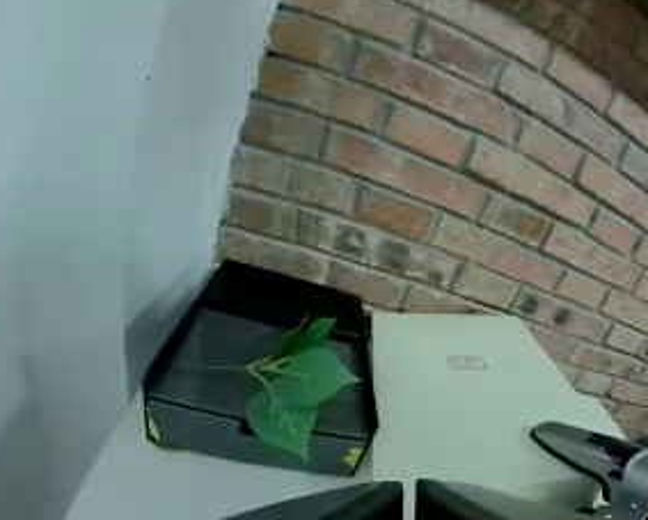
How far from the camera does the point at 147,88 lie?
0.298 m

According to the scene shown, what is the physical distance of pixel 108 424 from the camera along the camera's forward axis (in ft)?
1.237

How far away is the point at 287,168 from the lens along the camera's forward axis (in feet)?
1.629

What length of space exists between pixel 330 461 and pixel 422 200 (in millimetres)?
371

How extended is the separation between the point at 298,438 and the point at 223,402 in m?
0.088

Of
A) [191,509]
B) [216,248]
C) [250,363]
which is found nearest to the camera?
[191,509]

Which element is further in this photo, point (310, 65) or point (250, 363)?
point (310, 65)

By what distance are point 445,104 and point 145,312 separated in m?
0.473

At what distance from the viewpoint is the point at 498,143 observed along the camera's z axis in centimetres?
46.0

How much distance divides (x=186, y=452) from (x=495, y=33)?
631 mm

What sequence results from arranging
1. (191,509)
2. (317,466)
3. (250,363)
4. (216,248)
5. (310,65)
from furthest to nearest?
(216,248) > (310,65) > (250,363) > (317,466) > (191,509)

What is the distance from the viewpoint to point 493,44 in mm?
417

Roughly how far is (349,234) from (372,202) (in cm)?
5.8

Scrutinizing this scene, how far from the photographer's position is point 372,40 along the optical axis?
1.421 ft

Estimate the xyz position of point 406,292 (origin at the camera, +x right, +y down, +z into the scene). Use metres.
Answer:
(0.131, 0.050, 0.544)

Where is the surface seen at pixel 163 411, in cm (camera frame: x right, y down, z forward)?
(-14.5, 12.7, 28.5)

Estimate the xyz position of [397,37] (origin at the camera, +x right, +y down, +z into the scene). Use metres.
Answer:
(0.085, -0.302, 0.429)

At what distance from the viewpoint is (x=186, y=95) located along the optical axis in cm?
35.5

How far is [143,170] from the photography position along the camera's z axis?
0.338m

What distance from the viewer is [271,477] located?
0.977ft

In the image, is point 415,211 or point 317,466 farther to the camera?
point 415,211

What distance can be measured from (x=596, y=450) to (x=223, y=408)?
33.8 centimetres

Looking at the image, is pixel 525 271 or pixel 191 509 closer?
pixel 191 509
